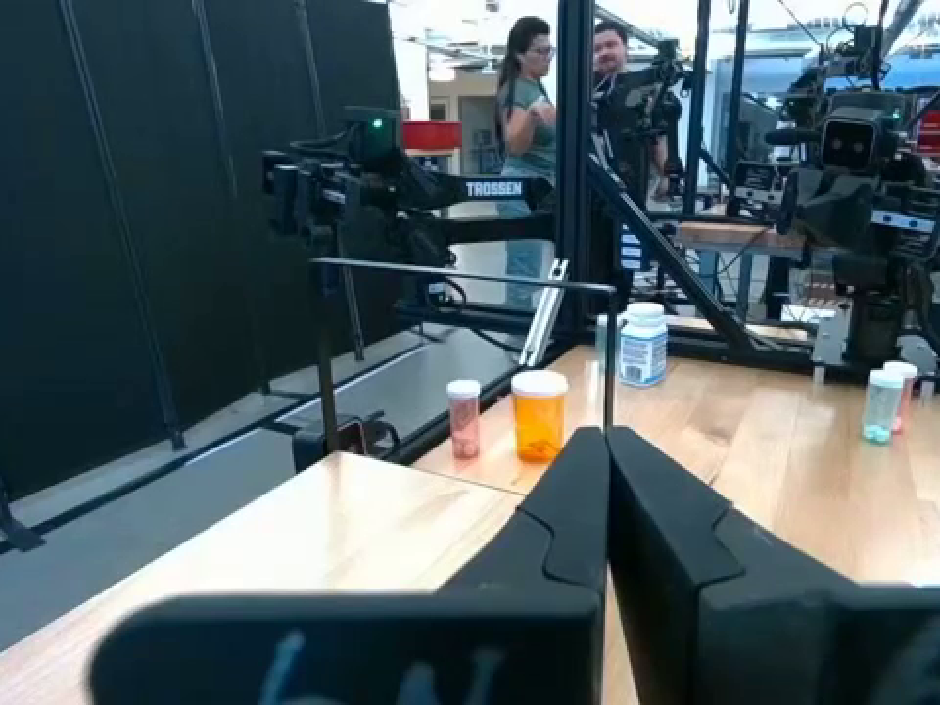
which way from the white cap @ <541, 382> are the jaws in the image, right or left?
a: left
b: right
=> b
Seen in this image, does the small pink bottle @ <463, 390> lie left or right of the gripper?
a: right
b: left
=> b
